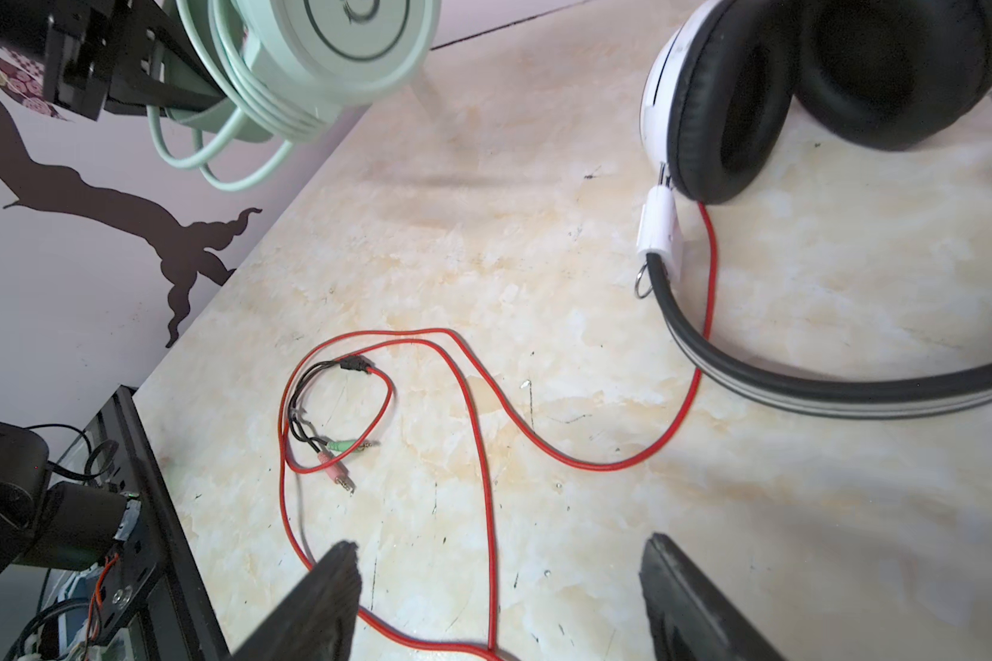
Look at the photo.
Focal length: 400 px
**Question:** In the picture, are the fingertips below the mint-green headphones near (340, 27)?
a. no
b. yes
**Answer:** b

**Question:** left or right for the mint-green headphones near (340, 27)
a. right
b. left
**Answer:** b

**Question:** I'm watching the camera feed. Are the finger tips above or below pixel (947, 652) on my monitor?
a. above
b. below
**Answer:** a

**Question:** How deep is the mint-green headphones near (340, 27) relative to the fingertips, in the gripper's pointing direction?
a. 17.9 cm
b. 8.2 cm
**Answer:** a

